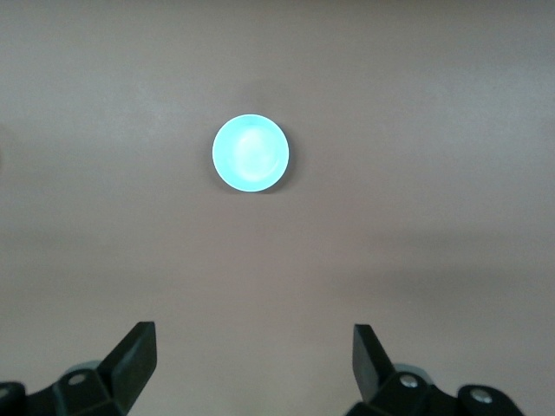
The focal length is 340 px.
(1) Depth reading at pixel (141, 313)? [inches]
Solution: 24.4 inches
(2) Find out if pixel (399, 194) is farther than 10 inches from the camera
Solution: yes
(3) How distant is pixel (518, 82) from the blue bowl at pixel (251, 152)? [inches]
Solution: 17.5 inches
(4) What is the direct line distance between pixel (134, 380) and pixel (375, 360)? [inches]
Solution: 3.6 inches
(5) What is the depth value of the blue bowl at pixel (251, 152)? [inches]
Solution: 22.0 inches
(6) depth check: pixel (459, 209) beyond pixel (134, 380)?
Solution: yes
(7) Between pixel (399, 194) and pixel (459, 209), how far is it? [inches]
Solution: 4.2 inches
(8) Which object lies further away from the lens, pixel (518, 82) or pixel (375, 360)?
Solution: pixel (518, 82)
